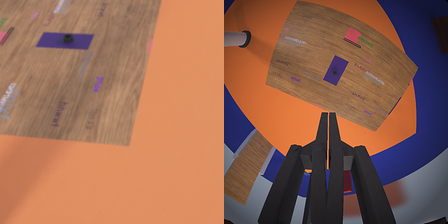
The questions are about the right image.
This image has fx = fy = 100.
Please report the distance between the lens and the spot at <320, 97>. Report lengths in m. 0.416 m
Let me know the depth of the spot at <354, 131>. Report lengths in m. 0.511 m
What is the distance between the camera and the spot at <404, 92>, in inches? 15.9 in
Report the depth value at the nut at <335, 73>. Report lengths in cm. 35.9 cm
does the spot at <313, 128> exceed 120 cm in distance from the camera no
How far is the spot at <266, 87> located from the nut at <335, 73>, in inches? 12.8 in
